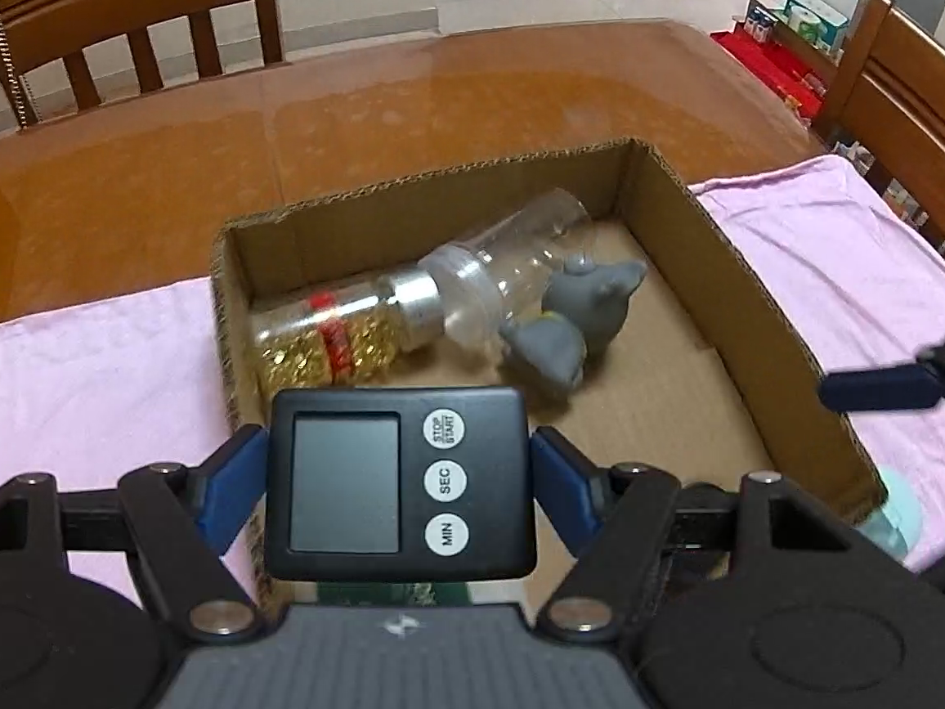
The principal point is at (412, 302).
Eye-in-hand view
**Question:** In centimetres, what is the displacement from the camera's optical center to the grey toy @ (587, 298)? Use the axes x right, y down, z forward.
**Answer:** (8.7, 0.3, 27.4)

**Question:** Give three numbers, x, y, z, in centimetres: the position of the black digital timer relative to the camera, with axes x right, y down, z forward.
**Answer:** (-0.4, 4.1, 12.5)

